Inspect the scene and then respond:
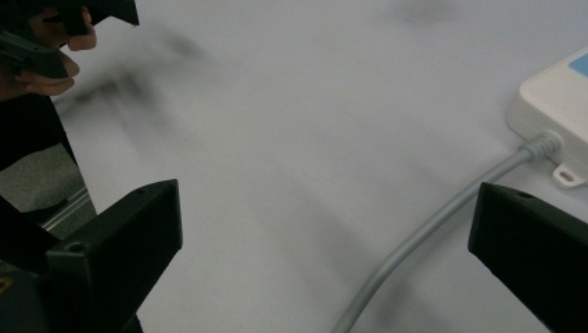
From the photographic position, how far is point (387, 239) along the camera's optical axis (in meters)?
0.181

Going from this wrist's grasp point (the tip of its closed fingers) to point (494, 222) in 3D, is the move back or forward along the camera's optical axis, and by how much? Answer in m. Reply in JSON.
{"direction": "back", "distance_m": 0.029}

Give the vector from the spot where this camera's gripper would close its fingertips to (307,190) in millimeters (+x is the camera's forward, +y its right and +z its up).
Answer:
(102, 1, -11)

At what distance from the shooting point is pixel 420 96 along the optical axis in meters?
0.227

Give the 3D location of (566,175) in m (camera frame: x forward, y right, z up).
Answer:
(0.169, 0.154, -0.005)

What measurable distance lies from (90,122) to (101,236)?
34.4 centimetres

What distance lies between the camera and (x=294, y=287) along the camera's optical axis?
0.183 meters

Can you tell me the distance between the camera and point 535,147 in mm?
164

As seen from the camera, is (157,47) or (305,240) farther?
(157,47)

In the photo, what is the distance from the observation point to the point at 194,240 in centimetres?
22.1

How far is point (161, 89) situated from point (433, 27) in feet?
0.915

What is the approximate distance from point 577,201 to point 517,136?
4.8 centimetres

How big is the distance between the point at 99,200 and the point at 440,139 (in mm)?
288

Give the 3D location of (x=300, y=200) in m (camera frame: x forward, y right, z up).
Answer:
(0.212, 0.005, -0.024)

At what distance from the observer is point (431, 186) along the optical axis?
190mm

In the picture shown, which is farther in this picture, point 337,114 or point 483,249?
point 337,114

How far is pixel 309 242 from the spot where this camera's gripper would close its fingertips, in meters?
0.093

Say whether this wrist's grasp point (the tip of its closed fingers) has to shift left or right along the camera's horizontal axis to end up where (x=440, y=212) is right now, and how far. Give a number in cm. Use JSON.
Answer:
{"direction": "right", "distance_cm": 7.4}

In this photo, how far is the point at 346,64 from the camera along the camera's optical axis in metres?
0.269

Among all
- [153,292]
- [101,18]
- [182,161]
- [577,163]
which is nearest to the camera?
[577,163]

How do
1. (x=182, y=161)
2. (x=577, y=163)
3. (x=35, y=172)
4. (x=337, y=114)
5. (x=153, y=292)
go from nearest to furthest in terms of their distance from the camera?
(x=577, y=163), (x=153, y=292), (x=337, y=114), (x=182, y=161), (x=35, y=172)

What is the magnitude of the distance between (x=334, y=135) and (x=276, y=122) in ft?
0.176

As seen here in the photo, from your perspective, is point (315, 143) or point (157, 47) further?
point (157, 47)

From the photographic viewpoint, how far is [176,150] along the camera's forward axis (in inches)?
10.81

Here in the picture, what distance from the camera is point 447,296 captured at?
0.158 m

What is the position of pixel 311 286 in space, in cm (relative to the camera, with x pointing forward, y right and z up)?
(18.0, 1.1, -7.2)

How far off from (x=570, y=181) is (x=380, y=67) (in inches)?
5.92
